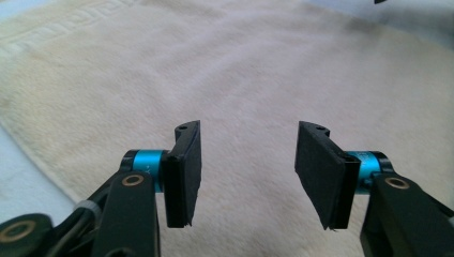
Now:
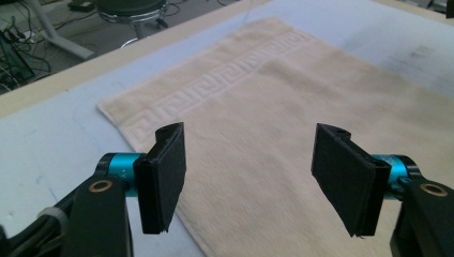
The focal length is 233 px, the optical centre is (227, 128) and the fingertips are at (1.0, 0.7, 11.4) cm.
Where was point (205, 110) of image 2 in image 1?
[70, 41]
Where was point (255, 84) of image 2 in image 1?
[134, 13]
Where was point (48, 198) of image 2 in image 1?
out of view
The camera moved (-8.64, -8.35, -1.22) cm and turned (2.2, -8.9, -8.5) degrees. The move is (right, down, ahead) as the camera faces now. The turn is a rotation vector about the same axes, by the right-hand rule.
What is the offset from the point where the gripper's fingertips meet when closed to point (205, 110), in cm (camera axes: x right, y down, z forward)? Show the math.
In image 1: (70, 41)
Lens distortion: small
With the camera's turn undone = (70, 41) rotated by (-2.2, 8.9, 8.5) degrees = (132, 40)
Parallax in x = 132 − 205 = -73 px
Pixels from centre = 132 − 227 = -95 px
Depth = (focal length × move right − pixels from centre × move ahead) ÷ parallax = (233 × (-8.64) − (-95) × (-1.22)) ÷ (-73) = (-2013.12 − 115.9) ÷ (-73) = -2129.02 ÷ (-73) = 29.2 cm
Right of the camera = (x − centre x) × depth ÷ focal length = (205 − 227) × 29.2 ÷ 233 = -2.8 cm
Down from the camera = (y − centre y) × depth ÷ focal length = (110 − 128) × 29.2 ÷ 233 = -2.3 cm
From the fingertips = (right, down, depth) − fingertips = (-2.8, -2.3, 29.2) − (1.0, 0.7, 11.4) = (-3.8, -3.0, 17.8) cm
Between the fingers? no
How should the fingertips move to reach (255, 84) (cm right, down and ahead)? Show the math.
In image 1: (134, 13)
Lens distortion: small
With the camera's turn undone = (134, 13) rotated by (-2.2, 8.9, 8.5) degrees = (191, 19)
Parallax in y = 19 − 84 = -65 px
Pixels from centre = 19 − 128 = -109 px
Depth = (focal length × move down − pixels from centre × move ahead) ÷ parallax = (233 × (-8.35) − (-109) × (-1.22)) ÷ (-65) = (-1945.55 − 132.98) ÷ (-65) = -2078.53 ÷ (-65) = 32.0 cm
Right of the camera = (x − centre x) × depth ÷ focal length = (255 − 227) × 32.0 ÷ 233 = 3.8 cm
Down from the camera = (y − centre y) × depth ÷ focal length = (84 − 128) × 32.0 ÷ 233 = -6.0 cm
From the fingertips = (right, down, depth) − fingertips = (3.8, -6.0, 32.0) − (1.0, 0.7, 11.4) = (2.8, -6.7, 20.6) cm
Between the fingers? no
